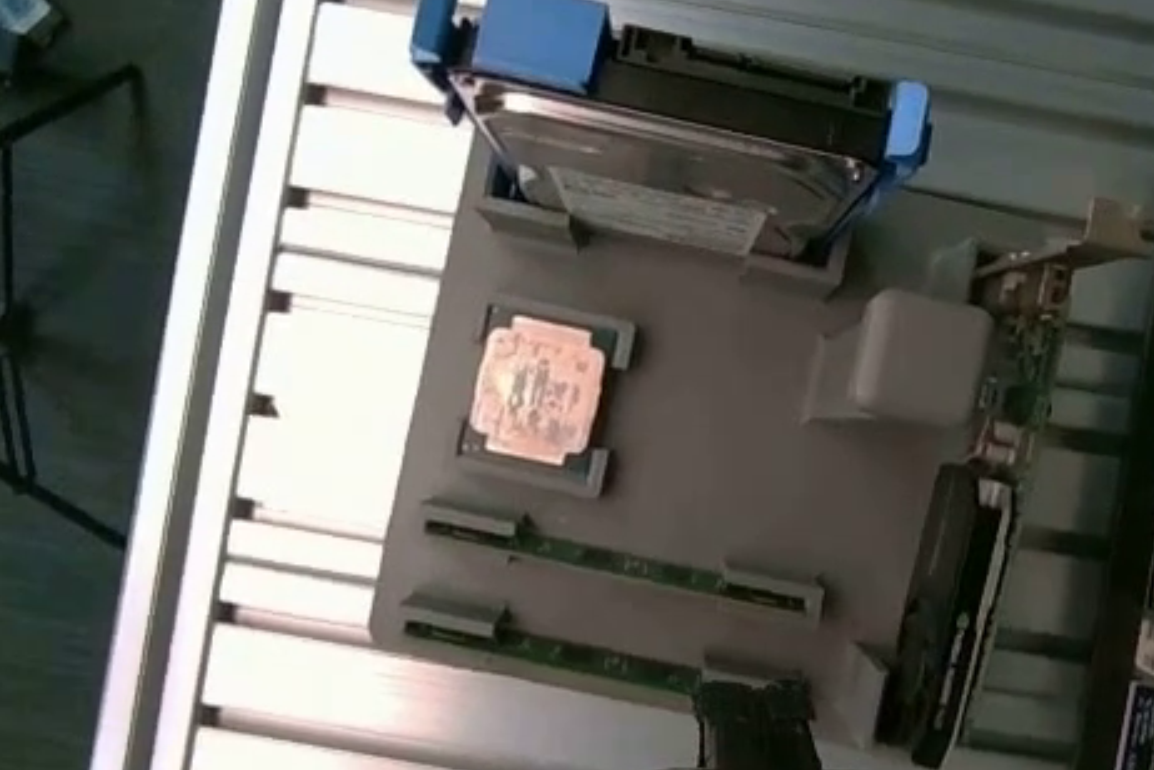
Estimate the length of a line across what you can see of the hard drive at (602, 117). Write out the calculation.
True size: about 11.3 cm
Opposite edges: (422, 71), (891, 192)
Size in the image = sqrt((891 - 422)^2 + (192 - 71)^2) = 484 px
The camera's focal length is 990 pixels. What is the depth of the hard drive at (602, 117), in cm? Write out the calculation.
Depth = focal length * true size / size in the image = 990 * 11.3 / 484 = 23.1 cm
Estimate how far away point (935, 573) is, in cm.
31.1
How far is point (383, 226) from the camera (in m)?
0.369
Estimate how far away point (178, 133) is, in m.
1.180
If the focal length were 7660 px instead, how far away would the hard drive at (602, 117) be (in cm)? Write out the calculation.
Depth = focal length * true size / size in the image = 7660 * 11.3 / 484 = 178.8 cm
